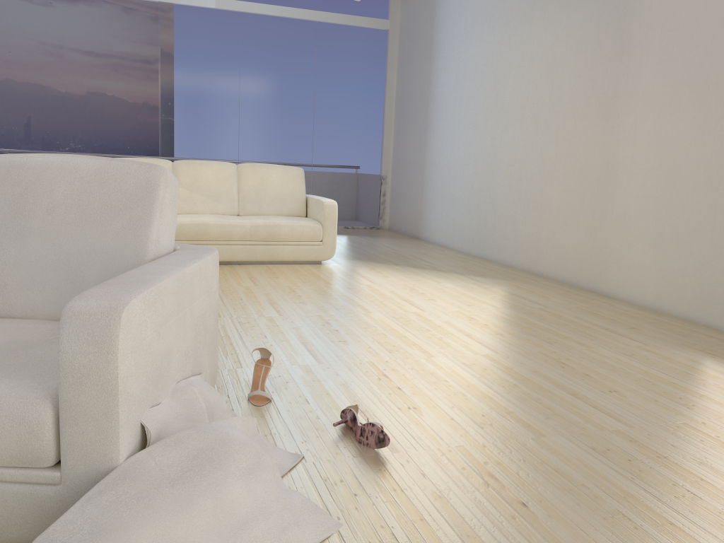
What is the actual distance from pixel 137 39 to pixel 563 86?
1129cm

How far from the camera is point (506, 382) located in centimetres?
264

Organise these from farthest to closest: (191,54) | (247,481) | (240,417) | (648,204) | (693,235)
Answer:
1. (191,54)
2. (648,204)
3. (693,235)
4. (240,417)
5. (247,481)

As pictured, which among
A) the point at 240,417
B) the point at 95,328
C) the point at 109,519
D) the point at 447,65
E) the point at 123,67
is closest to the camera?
the point at 109,519

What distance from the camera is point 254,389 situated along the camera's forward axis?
2.37 metres

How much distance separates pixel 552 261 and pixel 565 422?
3283 millimetres

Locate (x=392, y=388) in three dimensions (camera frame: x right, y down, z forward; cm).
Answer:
(12, 47, 250)

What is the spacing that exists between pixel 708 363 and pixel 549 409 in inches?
47.9

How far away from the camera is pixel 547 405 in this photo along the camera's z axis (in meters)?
2.39

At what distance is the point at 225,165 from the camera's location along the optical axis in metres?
5.80

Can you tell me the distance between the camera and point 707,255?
12.6 ft

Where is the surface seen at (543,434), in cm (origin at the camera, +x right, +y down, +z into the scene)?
(61, 55, 212)

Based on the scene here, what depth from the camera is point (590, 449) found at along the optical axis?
2.02 m

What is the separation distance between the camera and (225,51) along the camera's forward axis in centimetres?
798

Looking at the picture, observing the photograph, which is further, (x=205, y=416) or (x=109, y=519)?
(x=205, y=416)

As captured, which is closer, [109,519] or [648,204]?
[109,519]

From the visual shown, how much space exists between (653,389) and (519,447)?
95 cm

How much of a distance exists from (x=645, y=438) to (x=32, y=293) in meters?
2.00

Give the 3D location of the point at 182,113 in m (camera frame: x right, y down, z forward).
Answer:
(-2.28, -2.00, 7.94)

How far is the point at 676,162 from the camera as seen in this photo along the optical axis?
13.3 feet

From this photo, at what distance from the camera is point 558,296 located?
181 inches

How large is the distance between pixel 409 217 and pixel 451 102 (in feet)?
5.71

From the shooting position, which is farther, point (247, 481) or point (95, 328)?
point (247, 481)
